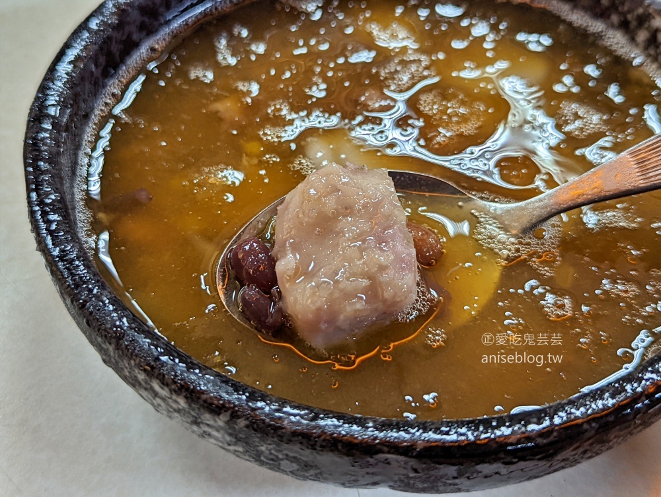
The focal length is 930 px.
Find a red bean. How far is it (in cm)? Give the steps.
Position in the image: (254, 264)
Endpoints: (240, 241), (270, 290)
Span in the image = √((270 - 240)² + (290 - 241)²) = 57 px
Actual span ≈ 1.1 cm
Distance = focal length × actual span / span in the image = 930 × 1.1 / 57 = 17.9 cm
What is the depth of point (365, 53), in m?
0.225
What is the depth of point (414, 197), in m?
0.198
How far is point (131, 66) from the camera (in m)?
0.208
